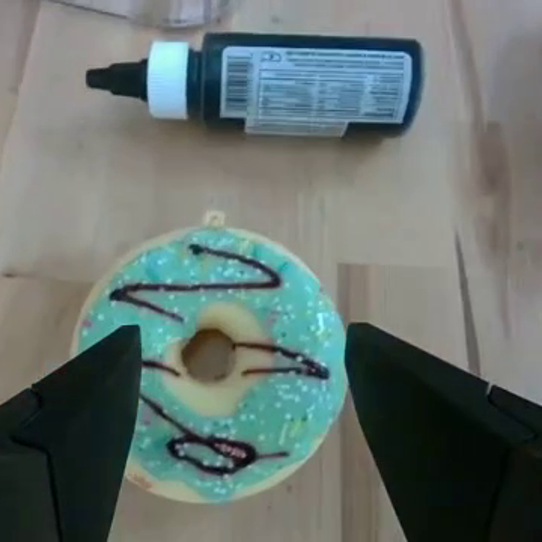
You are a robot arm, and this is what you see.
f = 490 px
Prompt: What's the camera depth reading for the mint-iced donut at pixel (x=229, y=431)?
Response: About 129 millimeters

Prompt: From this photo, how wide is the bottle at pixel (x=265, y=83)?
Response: About 33 millimeters

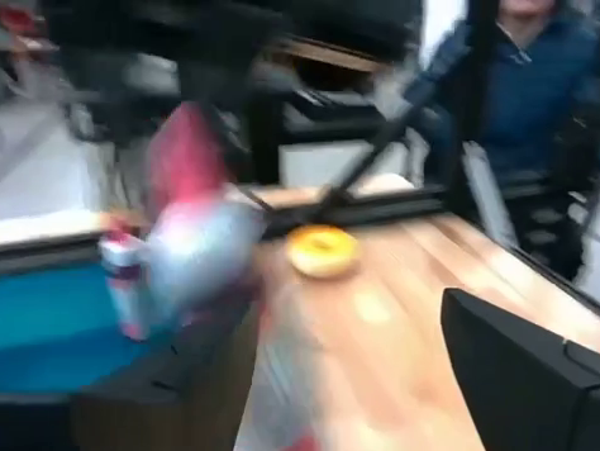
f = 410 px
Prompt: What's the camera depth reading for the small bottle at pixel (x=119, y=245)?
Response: About 346 millimeters

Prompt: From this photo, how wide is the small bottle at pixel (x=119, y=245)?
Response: About 28 millimeters

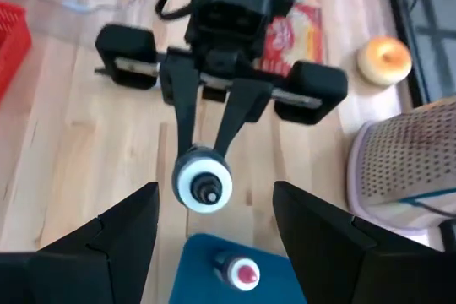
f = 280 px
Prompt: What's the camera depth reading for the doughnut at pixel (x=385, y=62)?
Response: About 431 millimeters

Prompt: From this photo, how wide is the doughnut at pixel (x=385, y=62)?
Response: About 80 millimeters

